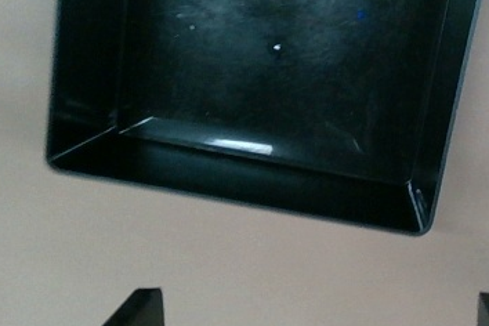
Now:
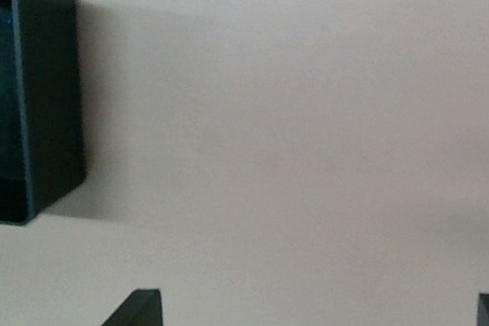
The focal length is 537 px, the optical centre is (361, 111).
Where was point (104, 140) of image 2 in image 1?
out of view
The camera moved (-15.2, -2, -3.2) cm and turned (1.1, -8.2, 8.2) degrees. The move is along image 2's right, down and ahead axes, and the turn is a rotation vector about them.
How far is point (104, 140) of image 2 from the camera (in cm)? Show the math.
Match in image 1: out of view, so can't triangulate
Depth ≈ 62.1 cm
